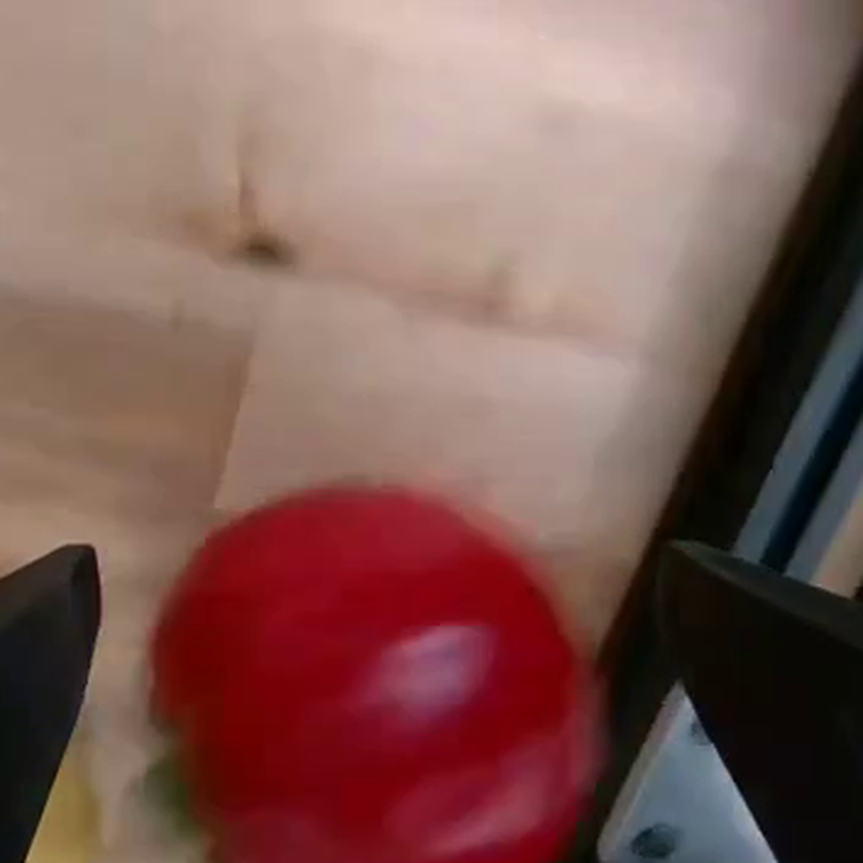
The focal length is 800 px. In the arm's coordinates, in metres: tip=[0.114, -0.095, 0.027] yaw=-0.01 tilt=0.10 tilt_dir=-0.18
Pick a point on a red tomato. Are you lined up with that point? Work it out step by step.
Red tomato: at (377, 697)
Spot straight below the gripper: (352, 461)
Error right in the picture ≈ -0.002 m
Error up in the picture ≈ -0.021 m
Picture right, in the arm's axes = (cos(yaw), sin(yaw)) = (cos(-0.01), sin(-0.01)) = (1.000, -0.010)
Picture up, in the arm's axes = (-sin(yaw), cos(yaw)) = (0.010, 1.000)
Move = error right · picture right + error up · picture up = -0.002 · (1.000, -0.010) + (-0.021) · (0.010, 1.000) = (-0.002, -0.021) m
New position = tip + move = (0.114, -0.095) + (-0.002, -0.021) = (0.112, -0.116) m
Length of the move = √((-0.002)² + (-0.021)²) = 0.021 m
Lined up (within 0.02 m)? 0.021 ≥ 0.02, so no
